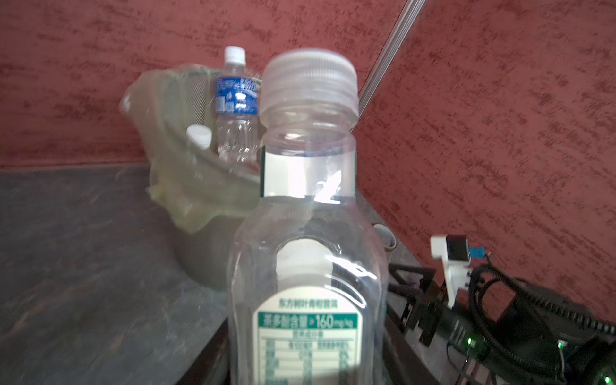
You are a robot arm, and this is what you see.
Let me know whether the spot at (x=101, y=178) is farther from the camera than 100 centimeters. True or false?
False.
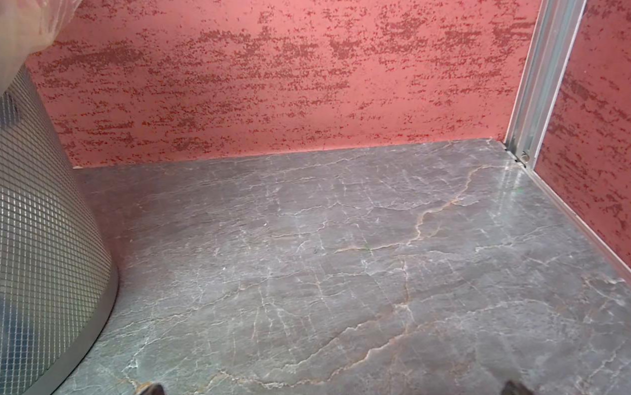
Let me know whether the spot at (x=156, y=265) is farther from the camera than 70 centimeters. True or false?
False.
